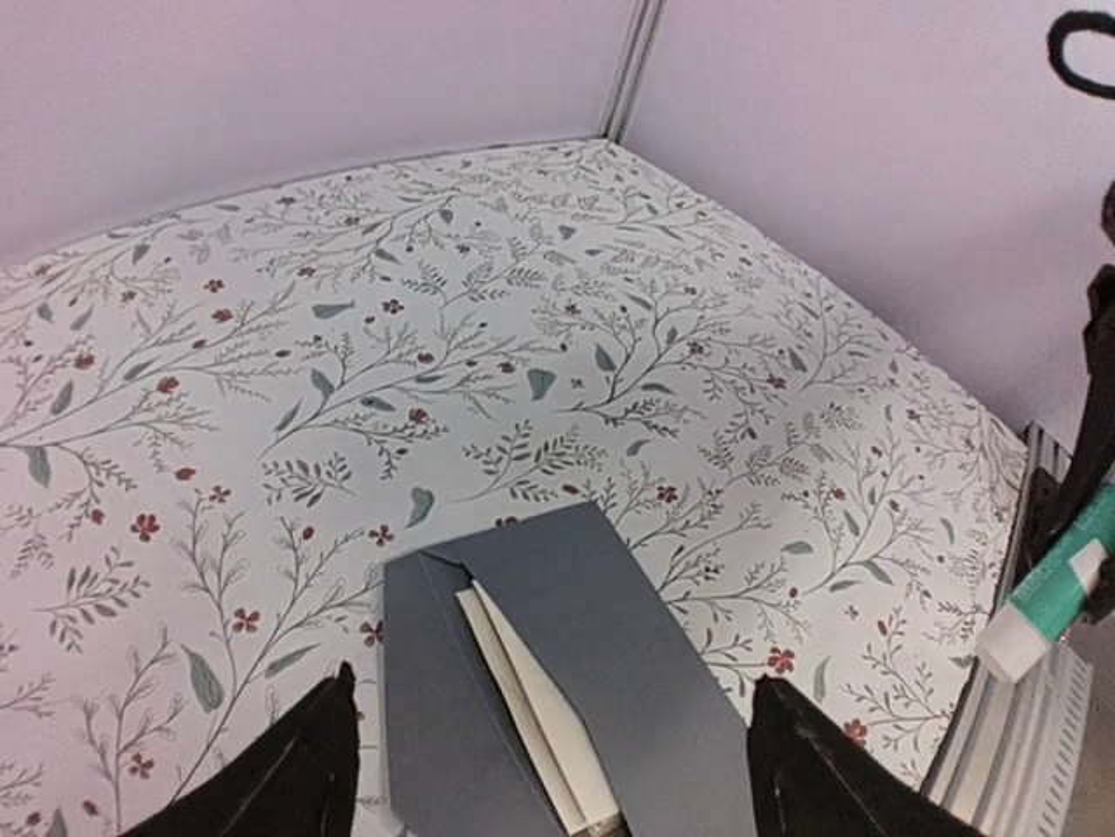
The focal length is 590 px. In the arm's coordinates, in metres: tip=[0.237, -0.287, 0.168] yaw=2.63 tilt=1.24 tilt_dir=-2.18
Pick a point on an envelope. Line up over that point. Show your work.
Envelope: at (560, 574)
Spot straight below the gripper: (451, 808)
Gap right in the image: about 0.045 m
Gap up in the image: about 0.119 m
Image right, in the arm's axes = (cos(yaw), sin(yaw)) = (cos(2.63), sin(2.63)) = (-0.872, 0.490)
Image up, in the arm's axes = (-sin(yaw), cos(yaw)) = (-0.490, -0.872)
Move = gap right * image right + gap up * image up = 0.045 * (-0.872, 0.490) + 0.119 * (-0.490, -0.872) = (-0.098, -0.082) m
Target = tip + move = (0.237, -0.287) + (-0.098, -0.082) = (0.139, -0.369) m
Distance to move = sqrt((-0.098)^2 + (-0.082)^2) = 0.128 m
Lined up before moving (within 0.02 m)? 0.128 >= 0.02, so no
